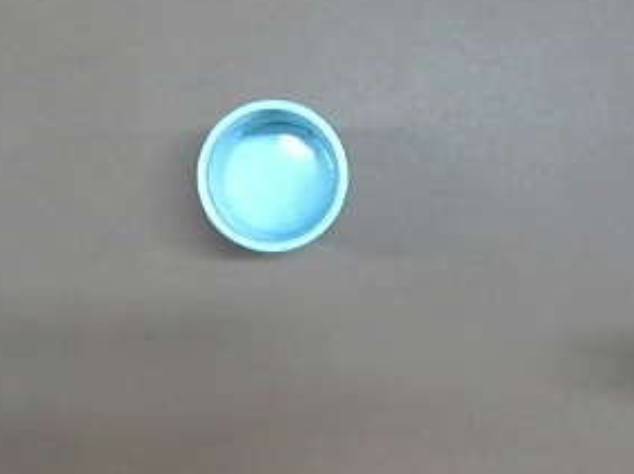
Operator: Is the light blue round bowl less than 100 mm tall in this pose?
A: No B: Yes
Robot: B
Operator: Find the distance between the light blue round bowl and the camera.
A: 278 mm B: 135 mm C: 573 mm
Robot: C
